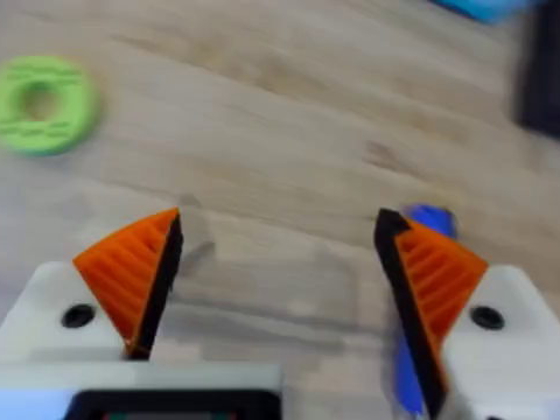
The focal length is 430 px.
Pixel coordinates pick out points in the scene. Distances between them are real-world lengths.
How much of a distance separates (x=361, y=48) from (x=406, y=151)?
0.416 ft

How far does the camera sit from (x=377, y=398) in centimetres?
42.4

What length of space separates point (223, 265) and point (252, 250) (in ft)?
0.104

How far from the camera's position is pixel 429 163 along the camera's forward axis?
1.571ft

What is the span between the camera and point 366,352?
428 millimetres

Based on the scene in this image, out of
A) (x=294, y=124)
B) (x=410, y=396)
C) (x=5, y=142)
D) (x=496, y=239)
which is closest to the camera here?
(x=5, y=142)

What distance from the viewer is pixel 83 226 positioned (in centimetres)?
38.0

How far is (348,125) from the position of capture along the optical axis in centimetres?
46.1

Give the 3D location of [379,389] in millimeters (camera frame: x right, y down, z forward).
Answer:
(98, 177, 426)

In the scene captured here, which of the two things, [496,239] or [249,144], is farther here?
[496,239]

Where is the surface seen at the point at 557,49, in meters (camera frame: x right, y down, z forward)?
(0.309, -0.179, 0.478)

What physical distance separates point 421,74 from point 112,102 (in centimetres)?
34.1

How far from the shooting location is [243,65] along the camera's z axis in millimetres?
442

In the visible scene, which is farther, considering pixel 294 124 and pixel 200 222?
pixel 294 124

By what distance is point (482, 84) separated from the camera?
20.21 inches

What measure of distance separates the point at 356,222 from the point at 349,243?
0.077ft

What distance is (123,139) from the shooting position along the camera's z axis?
40.0 cm

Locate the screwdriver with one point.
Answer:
[407, 382]
